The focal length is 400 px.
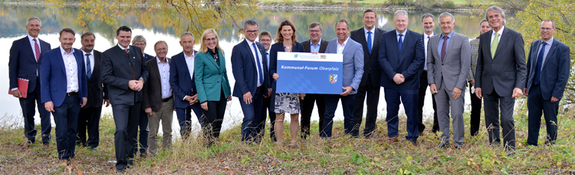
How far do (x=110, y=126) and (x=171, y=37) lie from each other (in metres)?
15.6

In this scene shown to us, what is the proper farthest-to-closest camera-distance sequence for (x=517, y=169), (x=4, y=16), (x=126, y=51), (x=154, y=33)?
(x=4, y=16) > (x=154, y=33) > (x=126, y=51) > (x=517, y=169)

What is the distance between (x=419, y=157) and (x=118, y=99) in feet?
12.0

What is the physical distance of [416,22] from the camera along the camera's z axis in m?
29.5

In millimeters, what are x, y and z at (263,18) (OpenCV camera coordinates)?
(-1704, -5004, 28984)

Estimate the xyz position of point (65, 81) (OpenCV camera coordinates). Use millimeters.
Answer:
(-2876, -73, 5180)

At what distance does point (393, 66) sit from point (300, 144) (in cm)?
170

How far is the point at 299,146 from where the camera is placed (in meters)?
5.24

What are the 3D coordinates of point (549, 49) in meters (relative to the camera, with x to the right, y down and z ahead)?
(3.39, -0.49, 5.18)

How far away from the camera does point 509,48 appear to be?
474 cm

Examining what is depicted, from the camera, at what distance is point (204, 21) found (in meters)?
9.50

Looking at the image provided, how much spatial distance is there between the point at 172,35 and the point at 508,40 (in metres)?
21.5

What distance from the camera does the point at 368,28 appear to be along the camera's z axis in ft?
19.4

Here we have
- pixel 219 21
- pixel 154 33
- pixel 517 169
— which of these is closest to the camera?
pixel 517 169

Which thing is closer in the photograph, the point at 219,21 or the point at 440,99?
the point at 440,99

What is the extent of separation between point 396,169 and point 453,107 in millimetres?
1508

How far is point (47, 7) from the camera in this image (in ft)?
129

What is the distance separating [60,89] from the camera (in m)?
5.12

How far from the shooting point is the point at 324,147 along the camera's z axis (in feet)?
16.6

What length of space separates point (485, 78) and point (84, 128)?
5885 millimetres

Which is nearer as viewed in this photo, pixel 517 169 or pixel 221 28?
pixel 517 169

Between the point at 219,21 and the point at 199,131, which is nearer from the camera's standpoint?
the point at 199,131

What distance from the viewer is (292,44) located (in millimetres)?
5383
